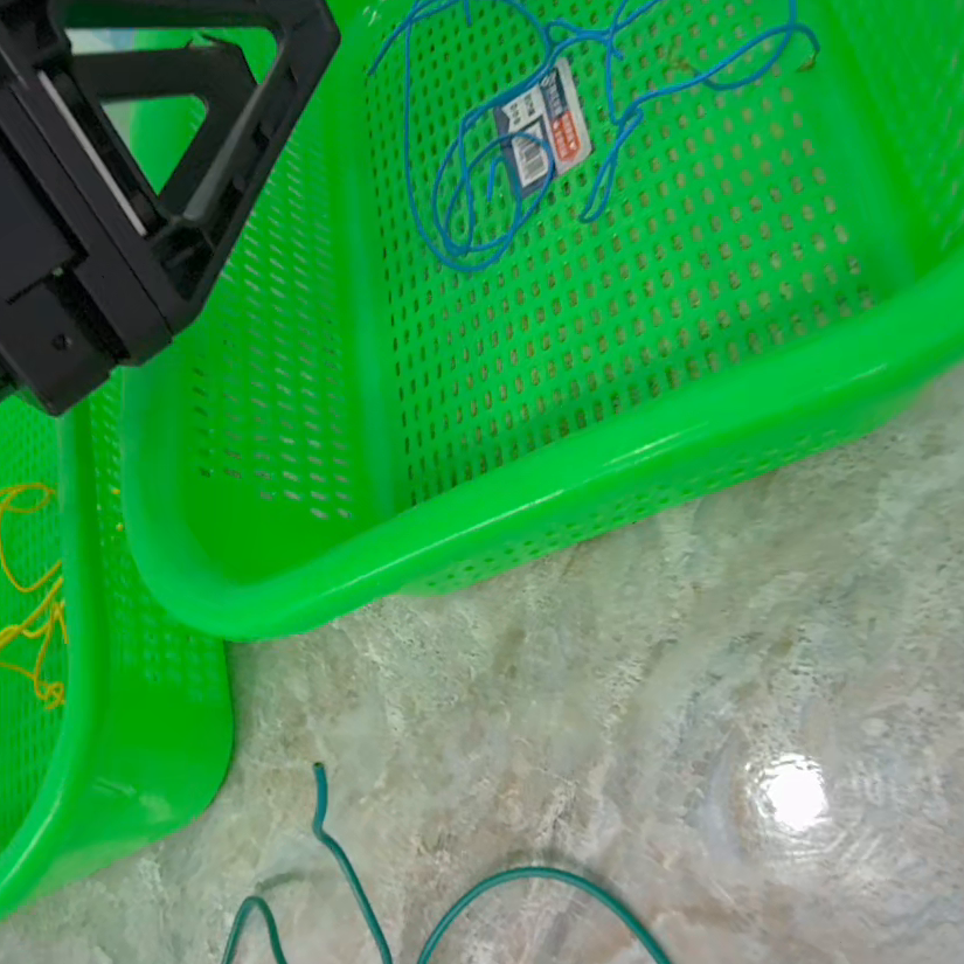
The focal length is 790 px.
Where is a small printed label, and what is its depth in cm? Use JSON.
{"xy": [541, 123], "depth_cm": 33.0}
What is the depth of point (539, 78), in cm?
33.6
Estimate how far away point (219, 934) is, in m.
0.310
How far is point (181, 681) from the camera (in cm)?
29.7
